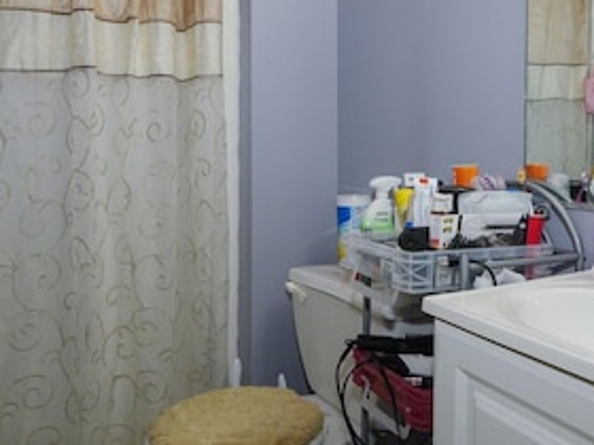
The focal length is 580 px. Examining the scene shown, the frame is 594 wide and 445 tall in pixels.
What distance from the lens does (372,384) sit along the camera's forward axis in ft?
3.87

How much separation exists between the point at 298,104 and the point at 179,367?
2.88 ft

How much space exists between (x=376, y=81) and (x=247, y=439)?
3.28ft

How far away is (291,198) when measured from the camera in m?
1.81

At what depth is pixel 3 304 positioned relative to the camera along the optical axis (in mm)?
1624

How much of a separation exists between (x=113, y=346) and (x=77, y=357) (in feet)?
0.31

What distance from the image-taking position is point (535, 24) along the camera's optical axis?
1.17 m

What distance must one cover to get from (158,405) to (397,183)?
100cm

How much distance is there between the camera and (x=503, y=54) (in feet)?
4.08

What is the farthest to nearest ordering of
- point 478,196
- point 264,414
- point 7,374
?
point 7,374 > point 264,414 > point 478,196

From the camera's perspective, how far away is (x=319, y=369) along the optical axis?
1.55 m

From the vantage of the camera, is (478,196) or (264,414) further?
(264,414)

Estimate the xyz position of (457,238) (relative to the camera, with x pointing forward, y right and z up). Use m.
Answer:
(1.09, 0.31, -0.03)

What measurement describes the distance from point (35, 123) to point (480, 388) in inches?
52.4

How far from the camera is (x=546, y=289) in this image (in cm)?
91

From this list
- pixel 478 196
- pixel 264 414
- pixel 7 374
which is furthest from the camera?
pixel 7 374

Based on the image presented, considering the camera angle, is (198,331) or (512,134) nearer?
(512,134)

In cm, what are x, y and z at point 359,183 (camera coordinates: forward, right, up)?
(175, 20, 13)

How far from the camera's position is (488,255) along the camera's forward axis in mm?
1057

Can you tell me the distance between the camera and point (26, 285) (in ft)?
5.37

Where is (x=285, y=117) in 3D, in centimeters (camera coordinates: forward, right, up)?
(177, -3, 33)

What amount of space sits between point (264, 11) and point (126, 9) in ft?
1.29
